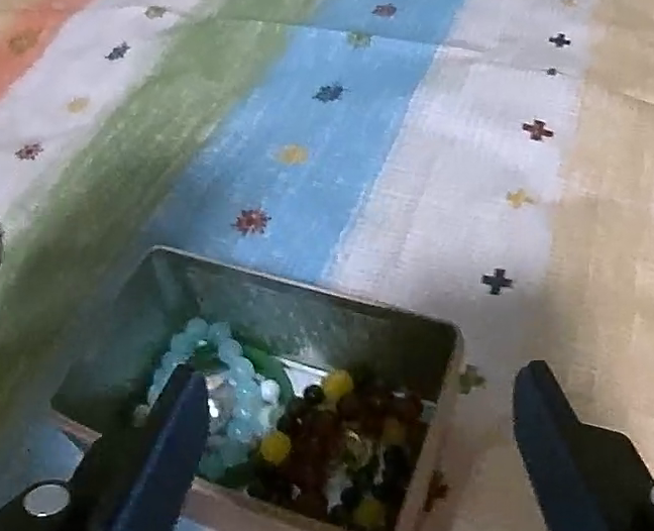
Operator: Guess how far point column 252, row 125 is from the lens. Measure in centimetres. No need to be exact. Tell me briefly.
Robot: Maybe 40 cm.
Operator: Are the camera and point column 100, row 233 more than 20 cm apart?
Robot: yep
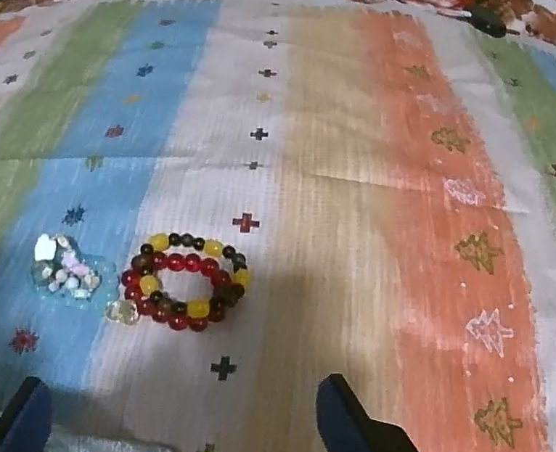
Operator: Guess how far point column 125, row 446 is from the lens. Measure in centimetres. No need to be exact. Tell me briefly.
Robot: Maybe 17 cm.
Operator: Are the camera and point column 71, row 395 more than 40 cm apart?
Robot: nope
